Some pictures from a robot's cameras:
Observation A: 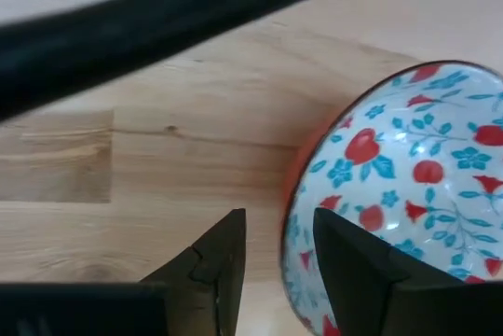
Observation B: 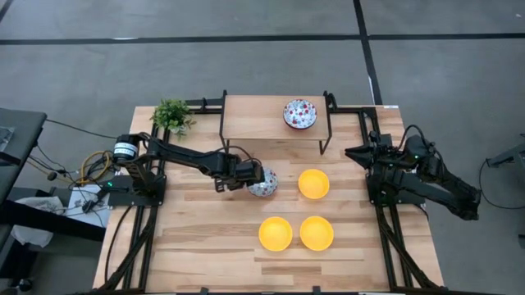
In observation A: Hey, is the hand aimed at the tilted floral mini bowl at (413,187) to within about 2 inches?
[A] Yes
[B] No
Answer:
B
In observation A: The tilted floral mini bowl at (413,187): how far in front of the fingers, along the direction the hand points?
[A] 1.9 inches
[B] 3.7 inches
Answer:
A
